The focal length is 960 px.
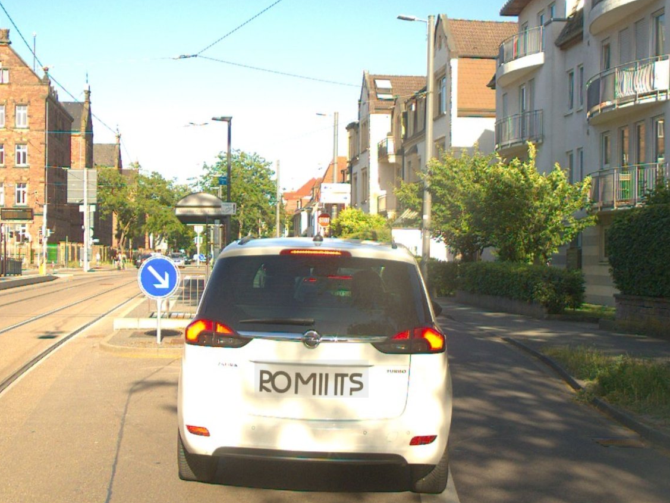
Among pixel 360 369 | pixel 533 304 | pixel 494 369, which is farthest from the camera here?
pixel 533 304

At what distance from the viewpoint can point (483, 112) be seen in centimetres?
5048

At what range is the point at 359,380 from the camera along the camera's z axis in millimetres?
5894

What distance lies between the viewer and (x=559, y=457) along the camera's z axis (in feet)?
25.8

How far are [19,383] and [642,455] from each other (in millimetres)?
6962

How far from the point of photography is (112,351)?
1446 centimetres

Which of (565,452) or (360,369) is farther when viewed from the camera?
(565,452)

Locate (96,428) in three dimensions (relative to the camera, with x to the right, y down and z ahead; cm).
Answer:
(-208, 148, 827)

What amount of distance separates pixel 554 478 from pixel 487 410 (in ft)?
10.6

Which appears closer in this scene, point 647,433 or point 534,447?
point 534,447

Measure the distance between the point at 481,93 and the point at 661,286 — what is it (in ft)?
111

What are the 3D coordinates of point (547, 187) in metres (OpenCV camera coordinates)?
(6.40, -1.84, 29.52)

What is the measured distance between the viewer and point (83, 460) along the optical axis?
278 inches

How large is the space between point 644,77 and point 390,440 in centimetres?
2359

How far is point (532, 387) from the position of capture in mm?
11967

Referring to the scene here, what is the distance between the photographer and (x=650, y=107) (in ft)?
90.6

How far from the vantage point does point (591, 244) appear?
31673 millimetres

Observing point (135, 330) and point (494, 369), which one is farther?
point (135, 330)

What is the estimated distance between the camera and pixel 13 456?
7.13m

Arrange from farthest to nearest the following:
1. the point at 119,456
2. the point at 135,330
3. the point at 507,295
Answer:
the point at 507,295 > the point at 135,330 > the point at 119,456

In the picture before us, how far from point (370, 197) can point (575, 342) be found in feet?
166

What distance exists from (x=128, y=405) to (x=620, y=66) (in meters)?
23.6

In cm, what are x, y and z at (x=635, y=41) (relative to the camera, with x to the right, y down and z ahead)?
(872, -583, 2857)
